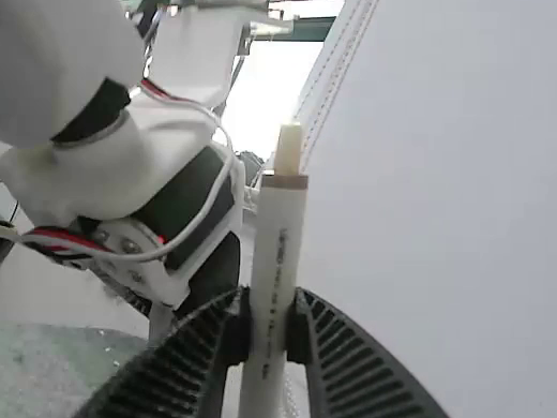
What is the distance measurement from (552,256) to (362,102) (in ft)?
1.119

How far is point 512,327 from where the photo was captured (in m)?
0.470

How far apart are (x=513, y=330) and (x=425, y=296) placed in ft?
0.319

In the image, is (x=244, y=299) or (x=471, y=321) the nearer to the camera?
(x=244, y=299)

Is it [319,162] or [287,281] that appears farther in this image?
[319,162]

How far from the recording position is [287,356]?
128mm

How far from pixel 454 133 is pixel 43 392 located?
519 mm

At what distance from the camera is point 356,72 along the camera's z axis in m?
0.734

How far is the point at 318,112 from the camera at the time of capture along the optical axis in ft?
2.458

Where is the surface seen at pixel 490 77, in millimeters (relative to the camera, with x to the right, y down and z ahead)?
(268, -167, 601)

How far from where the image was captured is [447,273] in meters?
0.535

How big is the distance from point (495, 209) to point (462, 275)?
3.32 inches

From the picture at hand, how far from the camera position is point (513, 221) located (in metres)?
0.516

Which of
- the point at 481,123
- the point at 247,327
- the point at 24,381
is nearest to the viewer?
the point at 247,327

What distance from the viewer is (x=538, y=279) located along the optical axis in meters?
0.479

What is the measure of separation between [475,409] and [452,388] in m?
0.027

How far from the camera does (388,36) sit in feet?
2.376

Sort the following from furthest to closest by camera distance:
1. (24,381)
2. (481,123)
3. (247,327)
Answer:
1. (481,123)
2. (24,381)
3. (247,327)

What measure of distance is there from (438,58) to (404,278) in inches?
12.33

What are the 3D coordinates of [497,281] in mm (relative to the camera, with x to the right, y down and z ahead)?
(230, 76, 500)

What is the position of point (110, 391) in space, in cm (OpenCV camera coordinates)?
(-2.9, 3.2, 8.6)

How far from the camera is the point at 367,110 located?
27.30 inches
